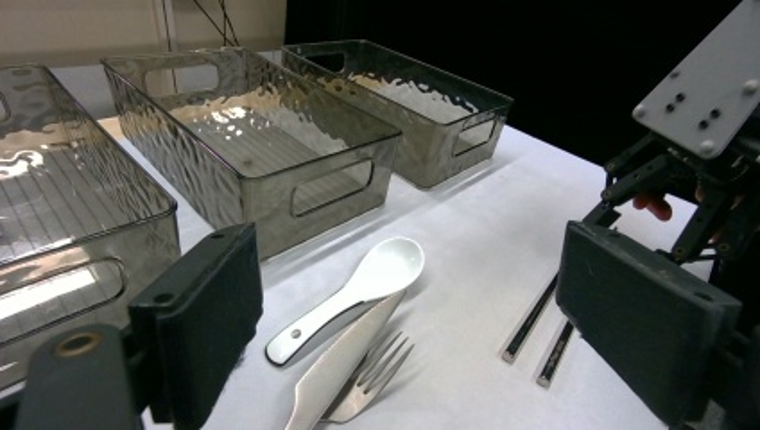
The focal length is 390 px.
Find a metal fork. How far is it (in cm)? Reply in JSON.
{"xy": [377, 364], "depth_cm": 24.0}
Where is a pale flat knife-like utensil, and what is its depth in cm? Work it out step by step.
Pixel: (336, 368)
Opposite edges: (328, 349), (355, 367)
Size in pixels = sqrt((355 - 328)**2 + (367 - 349)**2) = 32 px
True size ~ 1.9 cm
Depth = focal length * true size / size in pixels = 390 * 1.9 / 32 = 23.2 cm
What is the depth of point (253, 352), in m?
0.233
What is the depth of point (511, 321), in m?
0.286
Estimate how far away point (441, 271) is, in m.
0.318
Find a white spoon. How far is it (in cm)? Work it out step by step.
Pixel: (377, 276)
Opposite edges: (265, 347), (419, 248)
Size in pixels = sqrt((419 - 265)**2 + (347 - 248)**2) = 183 px
True size ~ 13.0 cm
Depth = focal length * true size / size in pixels = 390 * 13.0 / 183 = 27.7 cm
